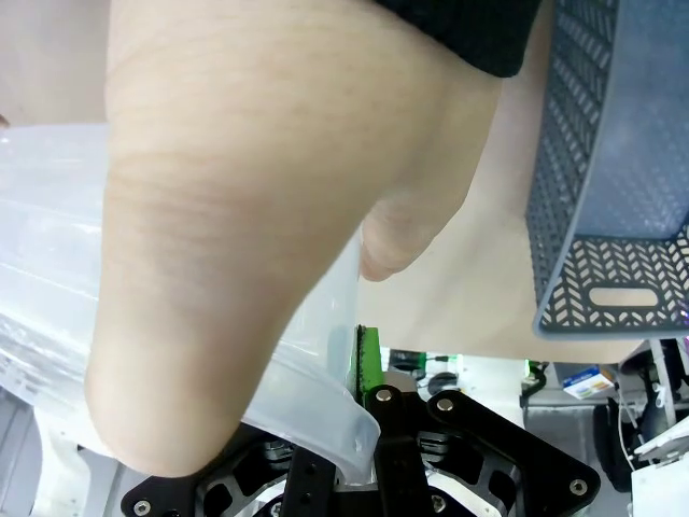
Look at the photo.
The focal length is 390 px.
I want to know how far the spot at (475, 337) is from the camera. Give it in centimetres.
=> It's 53.1 cm away.
I want to know how far the spot at (636, 199) is from the camera. Give it in centimetres.
=> It's 30.5 cm away.
I want to know how far the spot at (451, 297) is from the camera. Give it in centimetres.
=> It's 46.8 cm away.
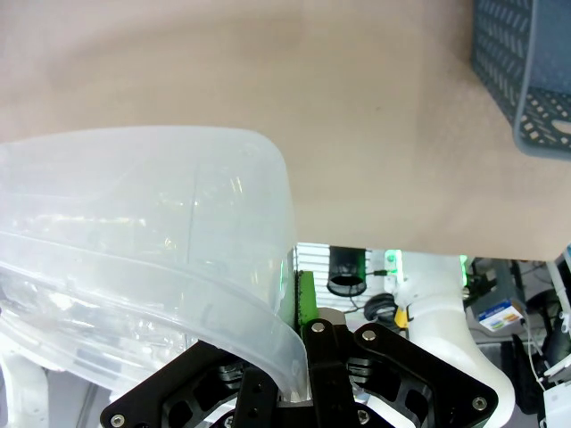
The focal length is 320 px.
I want to know how far the spot at (516, 217) is from the camera. Give it in centimetres.
=> It's 37.5 cm away.
I want to know how far the spot at (506, 350) is from the camera. Give it in centimetres.
=> It's 201.6 cm away.
I want to know how far the spot at (426, 103) is from the camera. Give it in centimetres.
=> It's 29.2 cm away.
